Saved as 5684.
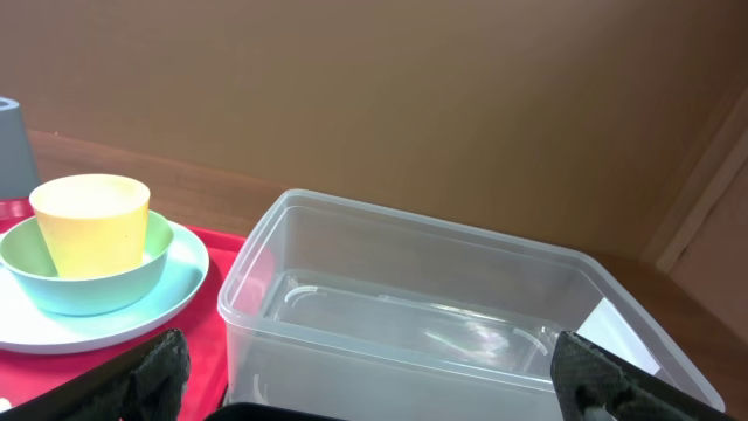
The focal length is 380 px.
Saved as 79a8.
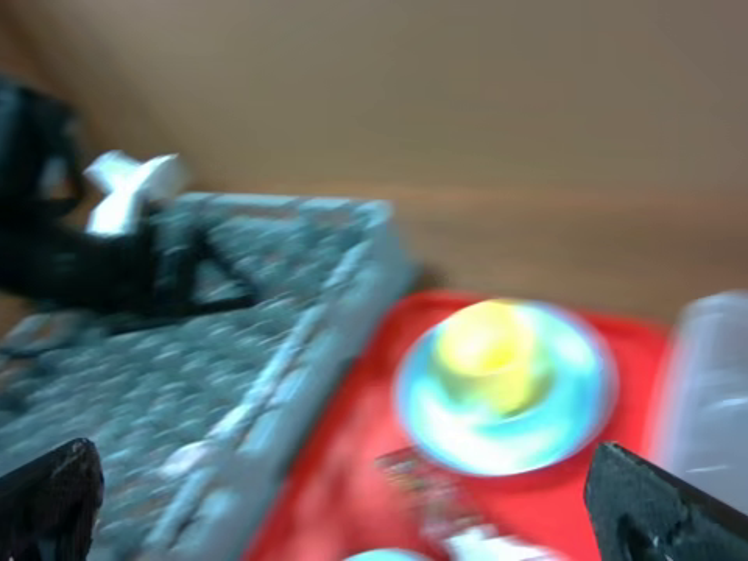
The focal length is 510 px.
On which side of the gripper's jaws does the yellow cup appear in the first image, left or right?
left

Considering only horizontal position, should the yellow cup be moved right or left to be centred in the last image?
left

